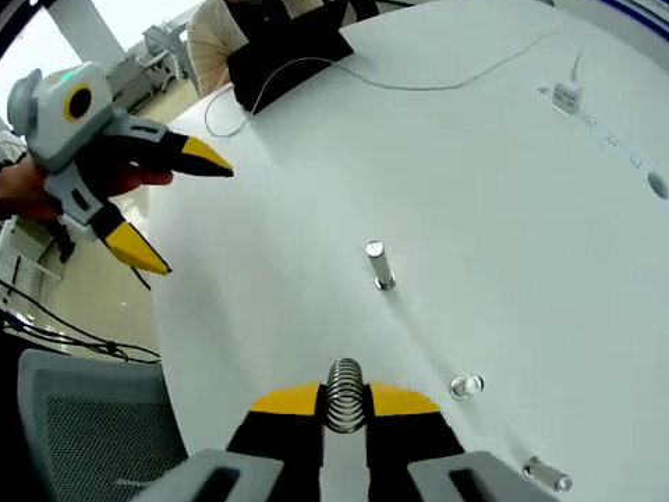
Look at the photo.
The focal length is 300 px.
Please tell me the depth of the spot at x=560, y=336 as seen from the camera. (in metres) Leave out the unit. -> 0.170
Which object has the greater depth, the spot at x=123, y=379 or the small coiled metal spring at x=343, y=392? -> spot at x=123, y=379
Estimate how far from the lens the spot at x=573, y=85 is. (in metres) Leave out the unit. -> 0.231
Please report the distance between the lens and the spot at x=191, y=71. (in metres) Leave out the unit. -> 0.777
